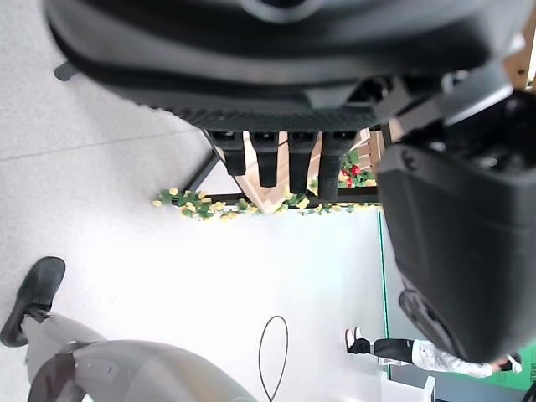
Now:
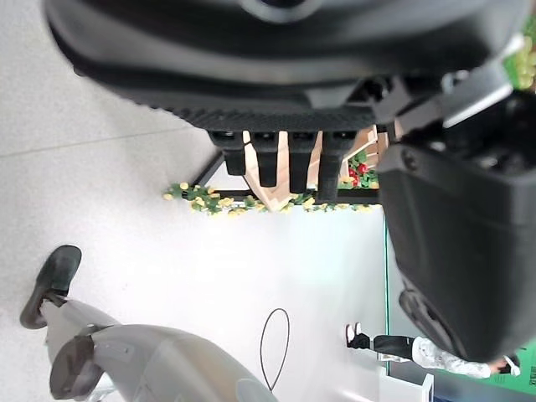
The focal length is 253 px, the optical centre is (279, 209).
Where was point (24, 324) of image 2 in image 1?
[4, 342]
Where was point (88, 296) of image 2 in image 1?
[73, 309]
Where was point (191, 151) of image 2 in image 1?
[180, 156]
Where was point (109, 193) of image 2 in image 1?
[94, 201]
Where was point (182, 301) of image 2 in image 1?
[174, 311]
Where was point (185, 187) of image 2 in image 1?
[175, 192]
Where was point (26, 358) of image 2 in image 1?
[8, 377]
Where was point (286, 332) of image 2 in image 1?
[284, 340]
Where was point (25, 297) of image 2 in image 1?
[5, 313]
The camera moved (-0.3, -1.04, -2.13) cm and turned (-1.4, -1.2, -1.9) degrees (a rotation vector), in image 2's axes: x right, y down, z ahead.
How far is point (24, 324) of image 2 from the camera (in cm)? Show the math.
Same point in image 1: (4, 342)
Lens distortion: too large to triangulate
Estimated depth: about 54.1 cm
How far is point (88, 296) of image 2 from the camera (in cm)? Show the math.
Same point in image 1: (73, 309)
Lens distortion: small
With the camera's turn undone = (73, 309) rotated by (1.4, 1.2, 1.9) degrees = (80, 294)
Parallax in x = 80 - 88 = -8 px, too small to triangulate
Estimated depth: about 64.5 cm
